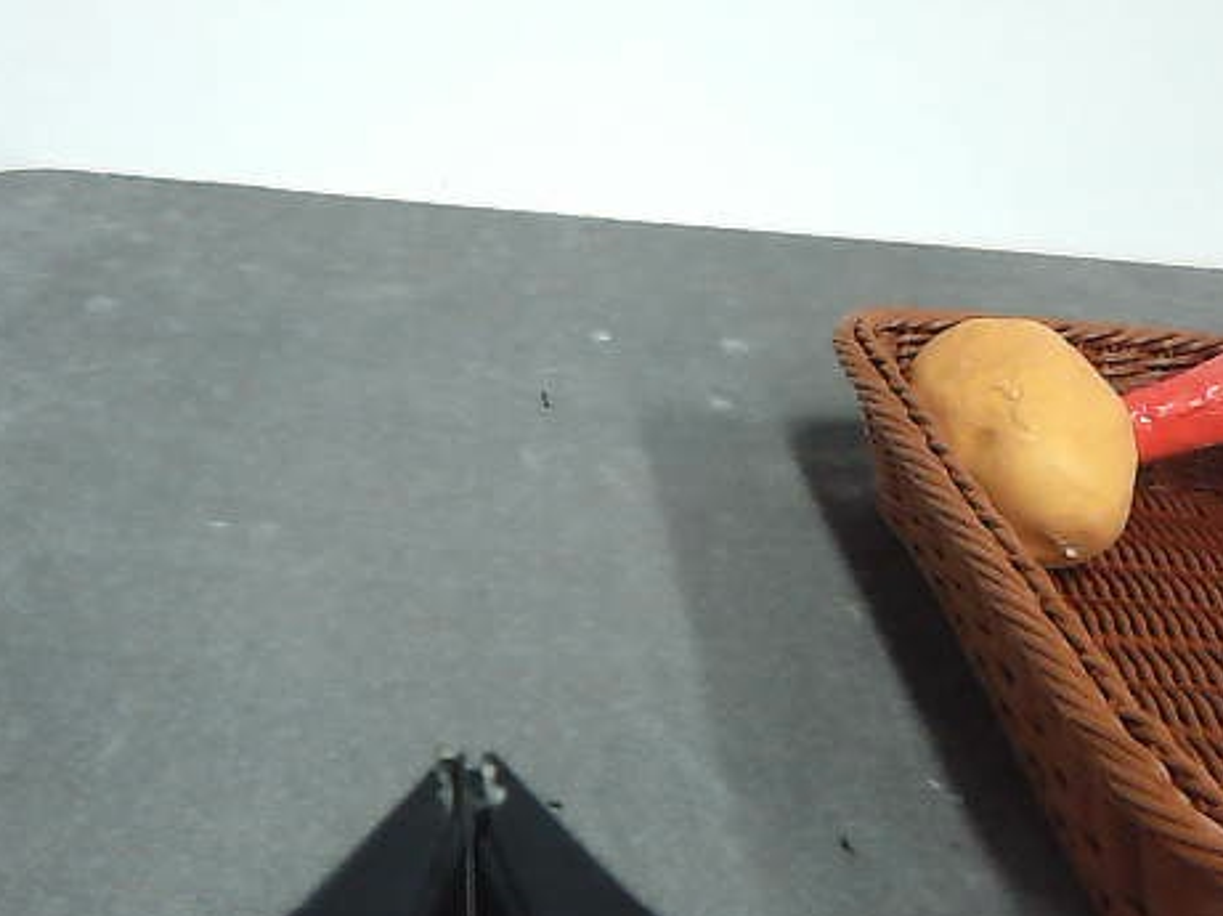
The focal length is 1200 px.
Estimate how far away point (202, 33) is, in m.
0.690
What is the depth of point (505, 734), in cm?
32.7
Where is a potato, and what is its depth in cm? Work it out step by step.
Position in the image: (1025, 415)
Endpoints: (956, 324), (1120, 532)
Span in the image = √((1120 - 956)² + (532 - 324)²) = 265 px
Actual span ≈ 8.7 cm
Depth = focal length × actual span / span in the image = 1200 × 8.7 / 265 = 39.4 cm
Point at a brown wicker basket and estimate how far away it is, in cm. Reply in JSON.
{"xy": [1136, 736], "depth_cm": 24.6}
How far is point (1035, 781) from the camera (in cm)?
31.1
